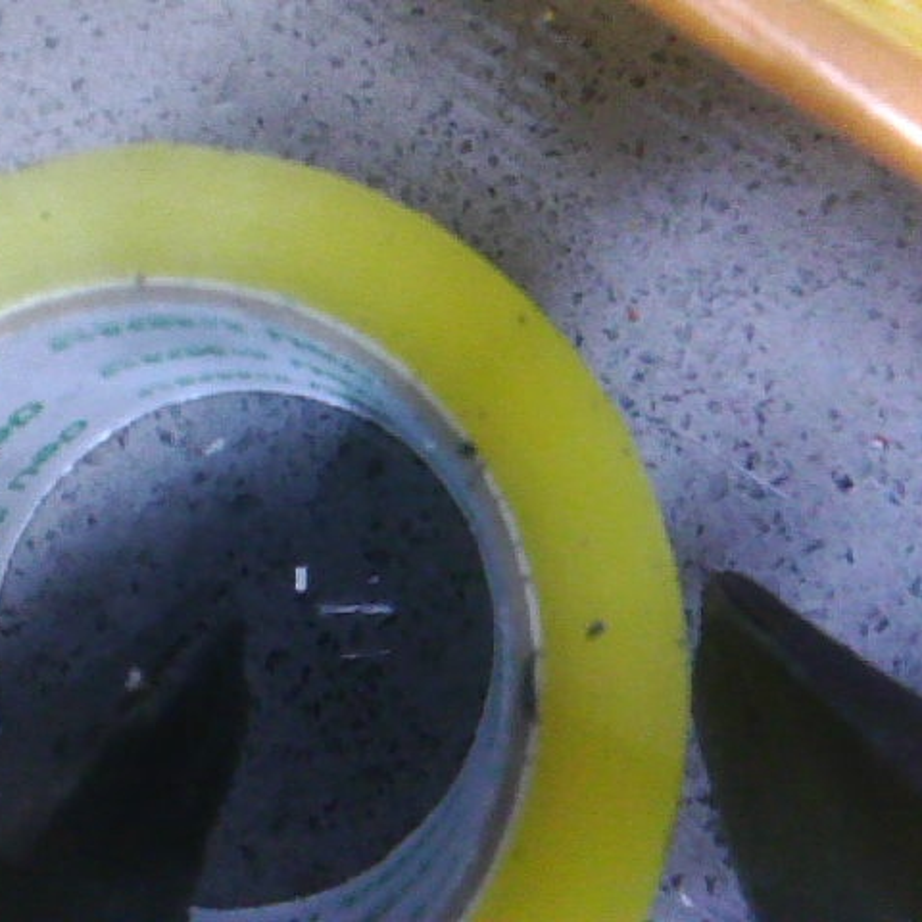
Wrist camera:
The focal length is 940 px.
The tape at column 50, row 302: lateral and vertical shift needed to align the TCP?
Answer: left by 1.5 inches and up by 2.0 inches
